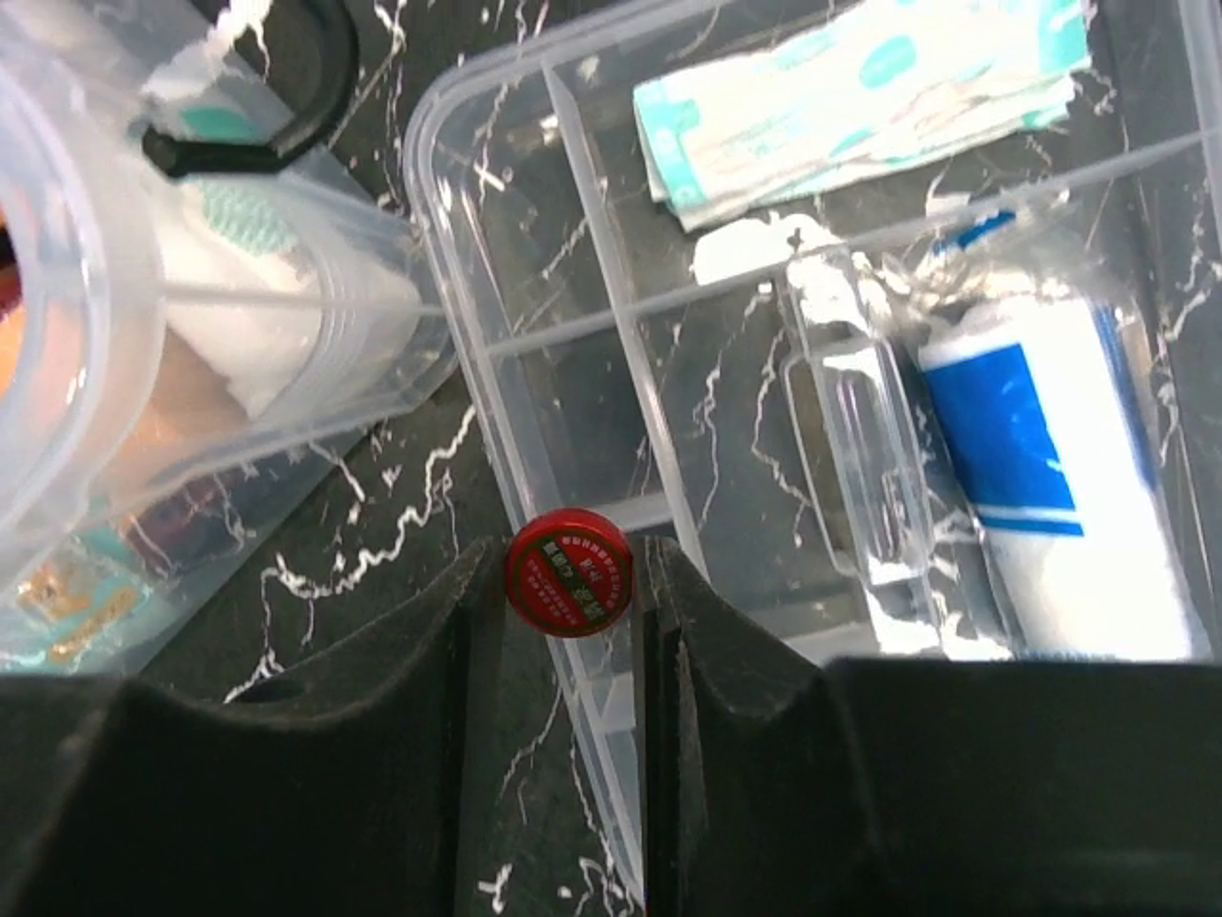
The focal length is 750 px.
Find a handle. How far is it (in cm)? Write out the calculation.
Location: (867, 419)
Edge pixels: (832, 344), (892, 581)
Size in the image = sqrt((892 - 832)^2 + (581 - 344)^2) = 244 px
Physical size ≈ 5.5 cm
Distance from the camera = focal length * physical size / size in the image = 750 * 5.5 / 244 = 16.9 cm
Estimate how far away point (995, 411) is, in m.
0.147
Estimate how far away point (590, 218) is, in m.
0.177
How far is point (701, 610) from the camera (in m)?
0.101
